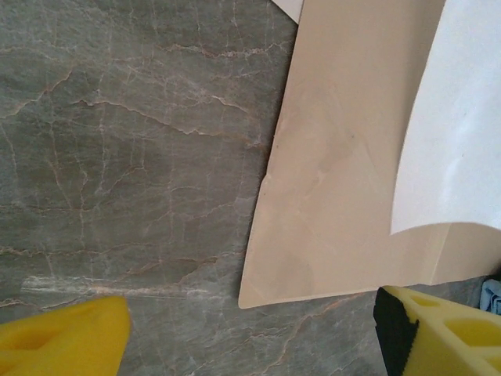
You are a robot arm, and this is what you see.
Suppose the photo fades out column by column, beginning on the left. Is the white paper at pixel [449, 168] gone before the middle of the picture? no
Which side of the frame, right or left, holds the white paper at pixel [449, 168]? right
